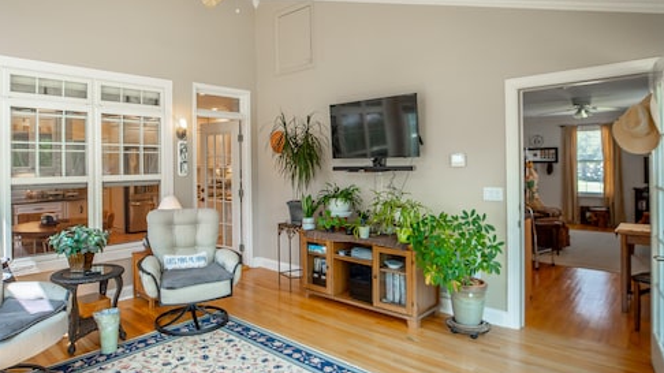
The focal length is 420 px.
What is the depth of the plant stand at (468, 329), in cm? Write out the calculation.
Opposite edges: (446, 324), (490, 330)
Actual size ~ 36.9 cm
Size in the image = sqrt((490 - 446)**2 + (330 - 324)**2) = 44 px
Depth = focal length * actual size / size in the image = 420 * 36.9 / 44 = 352.2 cm
